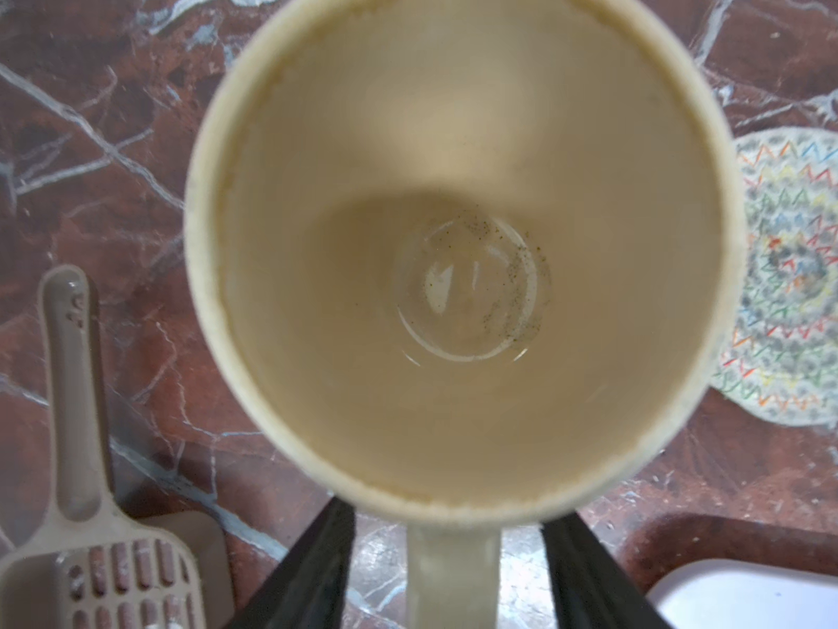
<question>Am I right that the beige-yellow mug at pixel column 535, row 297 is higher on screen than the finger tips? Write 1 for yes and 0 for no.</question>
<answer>1.</answer>
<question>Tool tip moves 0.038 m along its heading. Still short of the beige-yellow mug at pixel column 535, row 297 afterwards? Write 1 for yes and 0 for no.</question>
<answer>1</answer>
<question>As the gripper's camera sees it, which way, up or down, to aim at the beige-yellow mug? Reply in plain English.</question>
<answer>The gripper, to aim squarely at the beige-yellow mug, must move in the image up.</answer>
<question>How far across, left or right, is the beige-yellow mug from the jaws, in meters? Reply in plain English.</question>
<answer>I need to move sideways to line up with the beige-yellow mug, and the move is 0.033 m right.</answer>
